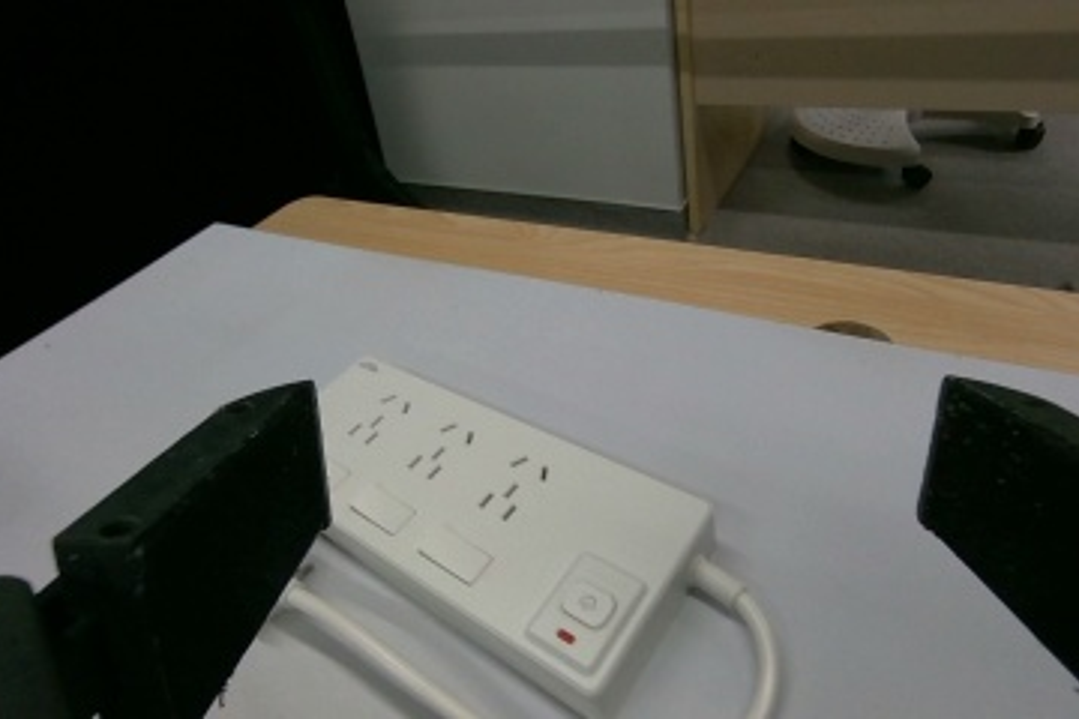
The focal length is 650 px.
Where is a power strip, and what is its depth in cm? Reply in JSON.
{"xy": [538, 543], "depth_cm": 25.1}
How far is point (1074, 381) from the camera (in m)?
0.30
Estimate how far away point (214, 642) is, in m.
0.07
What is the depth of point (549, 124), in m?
1.50
